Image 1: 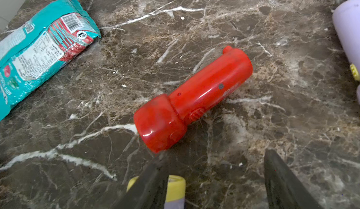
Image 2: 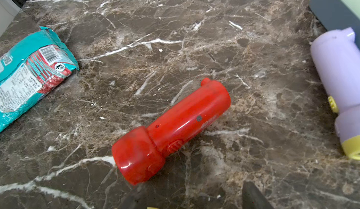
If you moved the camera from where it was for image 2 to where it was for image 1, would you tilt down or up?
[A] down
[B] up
[A]
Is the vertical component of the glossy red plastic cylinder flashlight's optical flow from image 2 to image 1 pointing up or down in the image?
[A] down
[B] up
[B]
